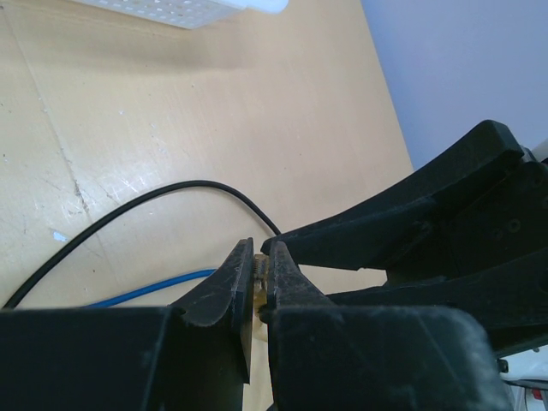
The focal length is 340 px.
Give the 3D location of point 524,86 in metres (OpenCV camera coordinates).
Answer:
(0.410, -0.204, 0.548)

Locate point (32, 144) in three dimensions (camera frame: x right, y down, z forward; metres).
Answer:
(-0.172, -0.047, 0.235)

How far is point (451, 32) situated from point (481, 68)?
0.274ft

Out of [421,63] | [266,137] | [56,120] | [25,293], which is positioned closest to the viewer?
[25,293]

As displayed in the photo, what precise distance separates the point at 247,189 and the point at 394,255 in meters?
0.21

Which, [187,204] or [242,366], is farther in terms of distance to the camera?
[187,204]

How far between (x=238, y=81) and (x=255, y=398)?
33.8 centimetres

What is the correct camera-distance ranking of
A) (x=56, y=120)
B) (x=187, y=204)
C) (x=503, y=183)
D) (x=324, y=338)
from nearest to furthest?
(x=324, y=338)
(x=503, y=183)
(x=56, y=120)
(x=187, y=204)

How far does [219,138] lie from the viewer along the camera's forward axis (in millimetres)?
351

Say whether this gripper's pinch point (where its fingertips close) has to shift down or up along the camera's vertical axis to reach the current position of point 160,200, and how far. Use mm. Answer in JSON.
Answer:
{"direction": "up", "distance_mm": 25}

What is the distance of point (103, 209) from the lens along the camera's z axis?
26.0 centimetres

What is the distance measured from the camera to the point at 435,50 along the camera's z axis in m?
0.61

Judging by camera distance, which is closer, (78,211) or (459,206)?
(459,206)

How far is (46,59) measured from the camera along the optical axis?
0.818ft

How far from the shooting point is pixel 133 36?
0.987ft

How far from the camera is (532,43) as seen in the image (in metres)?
0.53

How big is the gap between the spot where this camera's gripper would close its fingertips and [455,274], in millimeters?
88

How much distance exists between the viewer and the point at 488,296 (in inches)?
4.40

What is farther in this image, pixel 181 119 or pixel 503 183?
pixel 181 119

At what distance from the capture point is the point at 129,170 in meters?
0.28

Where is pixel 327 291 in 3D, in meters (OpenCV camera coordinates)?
(0.066, 0.105, 0.431)

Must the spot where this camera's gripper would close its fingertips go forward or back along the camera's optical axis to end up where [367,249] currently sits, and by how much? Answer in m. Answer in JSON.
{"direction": "forward", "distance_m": 0.025}

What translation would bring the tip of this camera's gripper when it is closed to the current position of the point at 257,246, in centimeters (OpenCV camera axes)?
(-1.5, 2.3, 21.2)

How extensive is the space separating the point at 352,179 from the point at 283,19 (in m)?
0.25

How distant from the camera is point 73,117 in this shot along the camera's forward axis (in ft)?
0.84

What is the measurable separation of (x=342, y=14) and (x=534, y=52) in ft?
1.03

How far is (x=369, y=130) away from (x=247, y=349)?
541 millimetres
